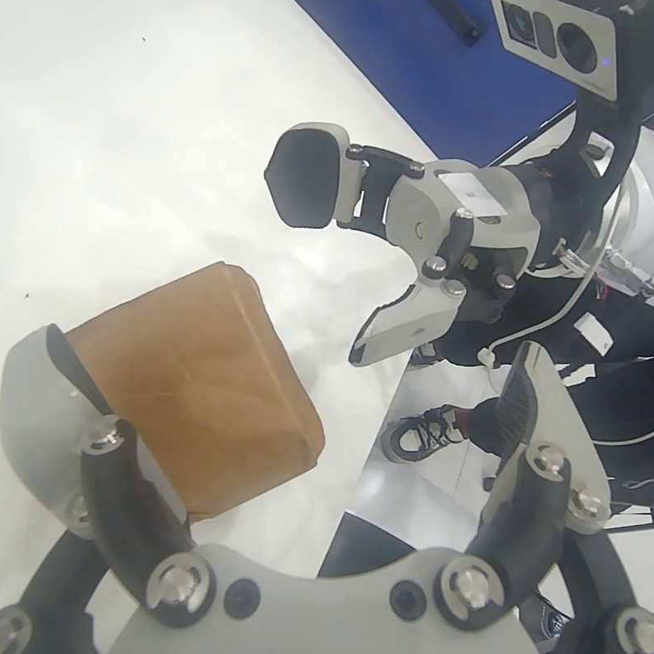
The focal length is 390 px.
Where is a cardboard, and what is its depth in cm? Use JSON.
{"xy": [192, 360], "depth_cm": 13.6}
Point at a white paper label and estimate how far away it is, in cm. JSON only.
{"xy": [588, 324], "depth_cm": 21.6}
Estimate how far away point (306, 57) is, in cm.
41.5
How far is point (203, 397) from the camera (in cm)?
13.6
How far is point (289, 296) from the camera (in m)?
0.30
